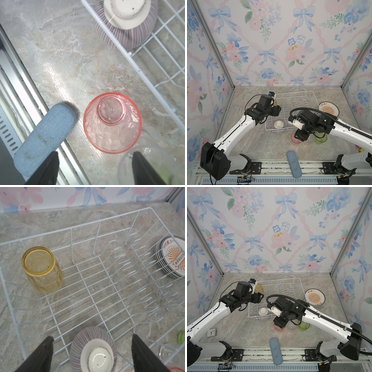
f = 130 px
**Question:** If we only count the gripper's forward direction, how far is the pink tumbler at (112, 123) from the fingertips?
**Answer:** 14.5 cm along the approach axis.

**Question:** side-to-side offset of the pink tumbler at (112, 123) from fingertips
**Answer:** Roughly 3.8 cm right.

